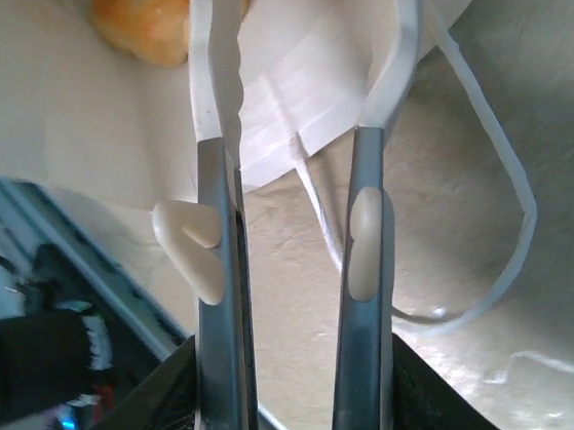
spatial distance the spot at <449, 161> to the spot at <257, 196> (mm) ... 94
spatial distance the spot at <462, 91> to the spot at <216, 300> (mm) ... 124
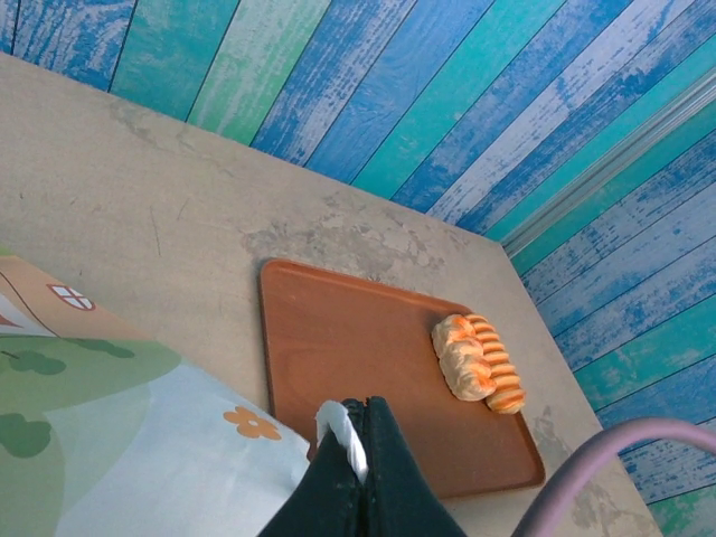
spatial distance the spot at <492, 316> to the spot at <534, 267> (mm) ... 289
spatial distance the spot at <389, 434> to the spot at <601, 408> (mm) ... 889
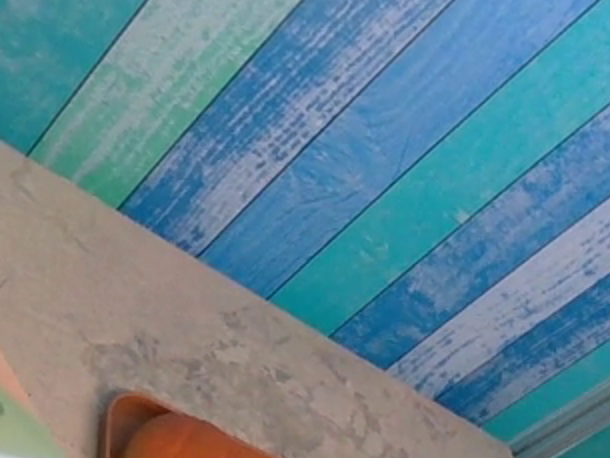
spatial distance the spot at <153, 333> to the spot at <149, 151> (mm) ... 169
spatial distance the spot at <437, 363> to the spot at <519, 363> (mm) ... 104
